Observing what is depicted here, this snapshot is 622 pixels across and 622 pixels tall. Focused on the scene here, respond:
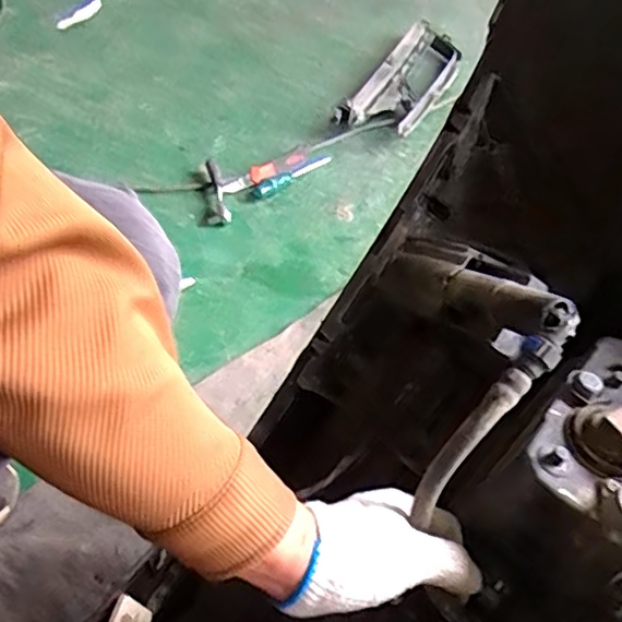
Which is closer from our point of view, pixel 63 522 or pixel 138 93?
pixel 63 522

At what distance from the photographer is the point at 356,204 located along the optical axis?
1.088 m

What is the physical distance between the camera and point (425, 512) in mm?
421

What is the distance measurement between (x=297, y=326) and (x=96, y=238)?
0.558 metres

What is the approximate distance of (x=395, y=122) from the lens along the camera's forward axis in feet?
4.022

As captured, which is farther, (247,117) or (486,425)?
(247,117)

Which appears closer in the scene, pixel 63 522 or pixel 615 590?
pixel 615 590

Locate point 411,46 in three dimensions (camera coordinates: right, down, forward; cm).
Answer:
(22.1, -58.0, 139.7)

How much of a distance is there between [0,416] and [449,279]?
12.42 inches

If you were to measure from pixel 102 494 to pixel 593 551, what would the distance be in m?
0.295

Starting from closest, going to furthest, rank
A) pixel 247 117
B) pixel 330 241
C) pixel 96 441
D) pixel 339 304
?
pixel 96 441
pixel 339 304
pixel 330 241
pixel 247 117

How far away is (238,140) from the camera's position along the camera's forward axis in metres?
1.190

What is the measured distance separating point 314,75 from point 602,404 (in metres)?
1.086

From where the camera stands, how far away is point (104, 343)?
1.116ft

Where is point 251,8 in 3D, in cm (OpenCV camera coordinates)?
(-14.2, -72.5, 152.7)

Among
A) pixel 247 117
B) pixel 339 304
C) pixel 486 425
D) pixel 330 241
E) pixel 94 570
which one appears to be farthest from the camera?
pixel 247 117

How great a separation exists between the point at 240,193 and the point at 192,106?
0.962ft

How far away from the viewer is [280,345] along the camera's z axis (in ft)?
2.835

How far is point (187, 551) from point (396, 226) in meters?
0.309

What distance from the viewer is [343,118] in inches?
47.62

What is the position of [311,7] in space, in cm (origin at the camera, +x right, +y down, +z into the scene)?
(0.1, -75.5, 158.5)

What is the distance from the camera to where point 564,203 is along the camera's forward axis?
0.667 m

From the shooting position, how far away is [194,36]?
4.657ft
